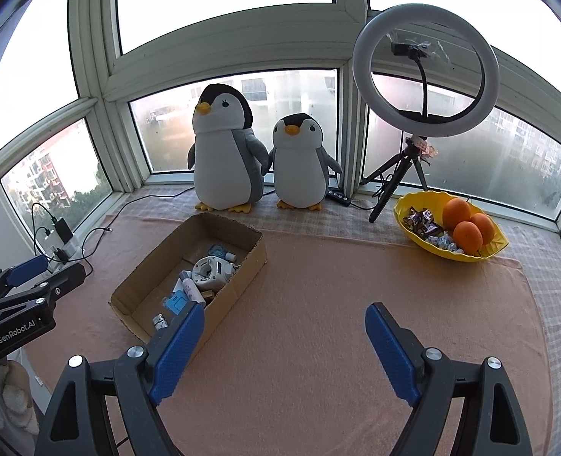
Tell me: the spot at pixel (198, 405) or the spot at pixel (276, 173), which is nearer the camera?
The spot at pixel (198, 405)
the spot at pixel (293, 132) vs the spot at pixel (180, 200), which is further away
The spot at pixel (180, 200)
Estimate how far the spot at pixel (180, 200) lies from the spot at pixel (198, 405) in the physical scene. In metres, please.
0.542 metres
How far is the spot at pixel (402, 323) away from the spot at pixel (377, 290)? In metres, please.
0.075 metres
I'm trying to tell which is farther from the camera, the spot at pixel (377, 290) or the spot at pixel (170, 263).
The spot at pixel (170, 263)
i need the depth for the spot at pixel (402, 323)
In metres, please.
0.316 metres
